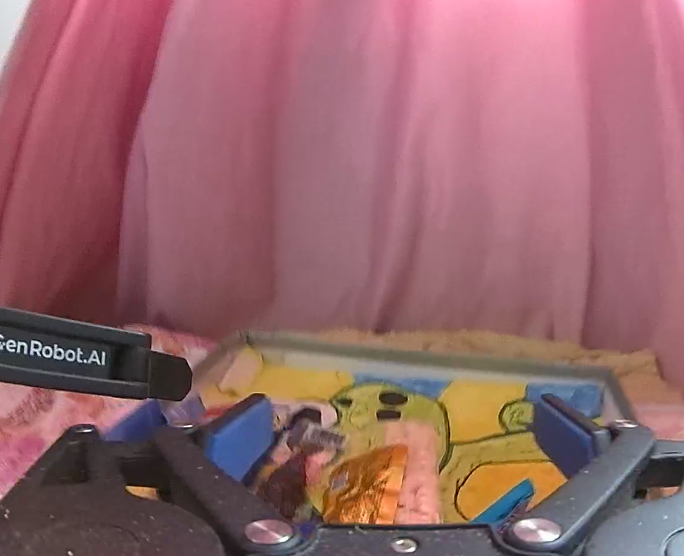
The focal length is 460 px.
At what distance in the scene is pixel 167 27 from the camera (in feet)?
1.40

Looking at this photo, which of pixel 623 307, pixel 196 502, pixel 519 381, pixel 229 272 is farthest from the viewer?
pixel 229 272

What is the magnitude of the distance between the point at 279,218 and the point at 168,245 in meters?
0.14

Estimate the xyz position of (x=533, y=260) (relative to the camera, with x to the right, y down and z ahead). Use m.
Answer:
(0.209, -0.020, 0.472)

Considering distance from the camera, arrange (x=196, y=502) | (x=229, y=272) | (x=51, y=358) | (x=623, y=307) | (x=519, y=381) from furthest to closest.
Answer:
(x=229, y=272)
(x=623, y=307)
(x=519, y=381)
(x=51, y=358)
(x=196, y=502)

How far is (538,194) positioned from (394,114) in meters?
0.18

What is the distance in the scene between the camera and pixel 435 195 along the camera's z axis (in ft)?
1.60

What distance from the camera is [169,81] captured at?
17.59 inches

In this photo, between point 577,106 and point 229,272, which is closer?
point 577,106

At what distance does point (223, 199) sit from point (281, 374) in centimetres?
22.5

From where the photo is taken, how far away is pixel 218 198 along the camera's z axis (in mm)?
525

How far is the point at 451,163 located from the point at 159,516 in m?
0.46

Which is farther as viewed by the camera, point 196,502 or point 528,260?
point 528,260

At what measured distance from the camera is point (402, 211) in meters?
0.51

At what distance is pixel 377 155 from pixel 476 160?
0.12 meters

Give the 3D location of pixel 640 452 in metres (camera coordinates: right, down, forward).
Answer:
(0.056, 0.033, 0.068)

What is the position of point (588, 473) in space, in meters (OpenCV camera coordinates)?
(0.042, 0.034, 0.065)

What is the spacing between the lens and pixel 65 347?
12.5cm

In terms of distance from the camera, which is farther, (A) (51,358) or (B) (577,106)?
(B) (577,106)

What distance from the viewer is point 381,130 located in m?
0.51

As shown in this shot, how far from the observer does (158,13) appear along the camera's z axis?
471mm

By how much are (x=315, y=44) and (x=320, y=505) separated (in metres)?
0.49

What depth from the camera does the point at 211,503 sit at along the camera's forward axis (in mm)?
64
